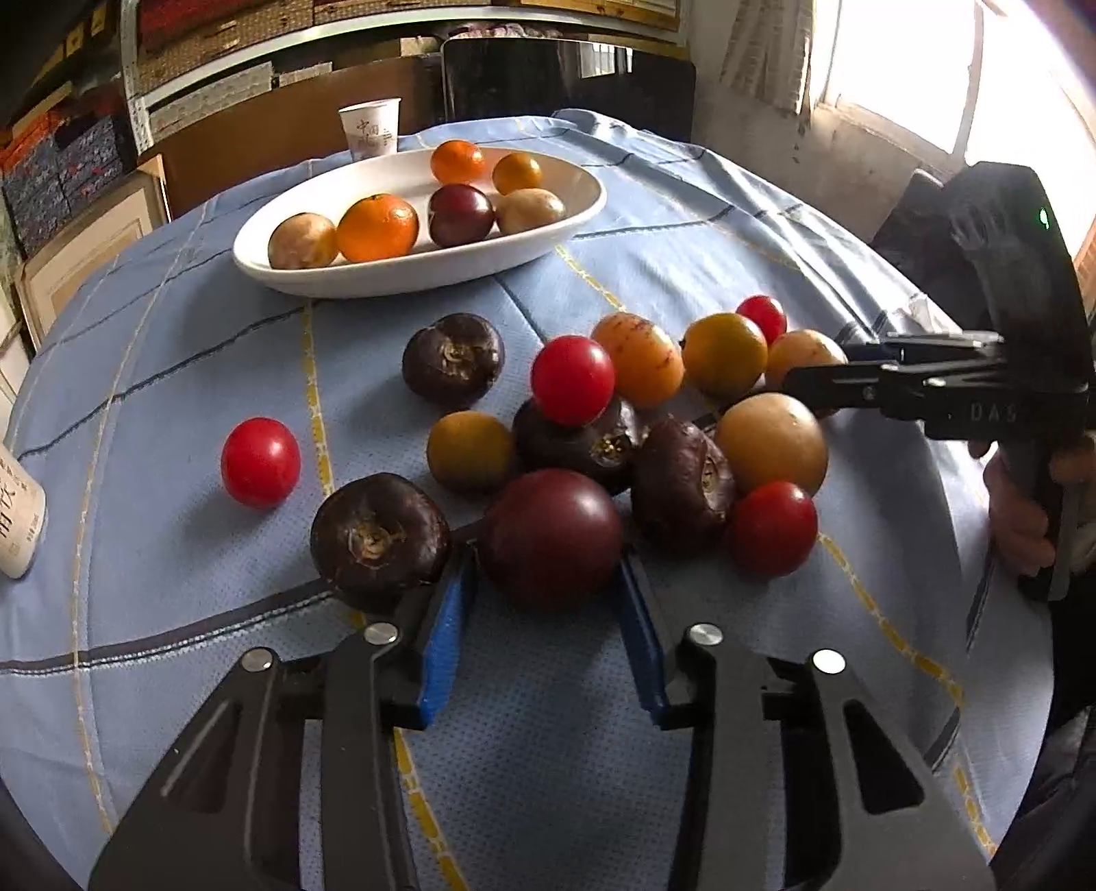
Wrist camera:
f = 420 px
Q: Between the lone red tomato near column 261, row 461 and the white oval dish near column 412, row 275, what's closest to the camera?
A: the lone red tomato
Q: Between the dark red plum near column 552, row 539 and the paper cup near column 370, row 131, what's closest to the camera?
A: the dark red plum
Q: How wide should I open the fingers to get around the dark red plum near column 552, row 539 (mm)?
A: 36 millimetres
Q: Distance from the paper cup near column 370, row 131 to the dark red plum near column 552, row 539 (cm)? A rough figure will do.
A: 49 centimetres
